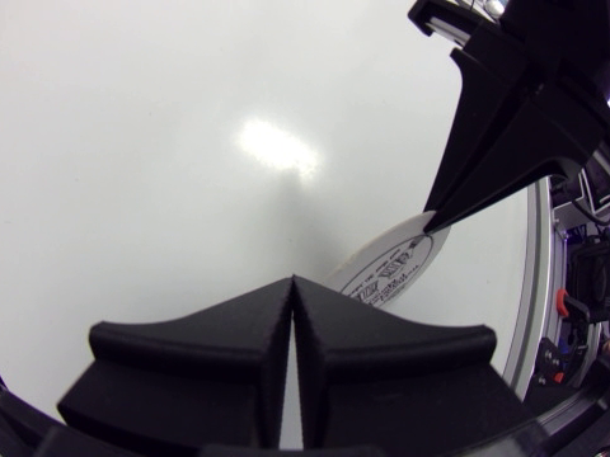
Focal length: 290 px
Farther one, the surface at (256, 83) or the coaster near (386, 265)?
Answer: I'd go with the surface at (256, 83).
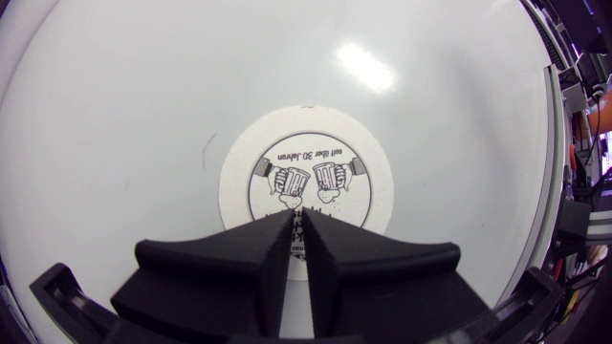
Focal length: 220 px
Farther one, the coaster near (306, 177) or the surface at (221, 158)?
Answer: I'd go with the coaster near (306, 177).
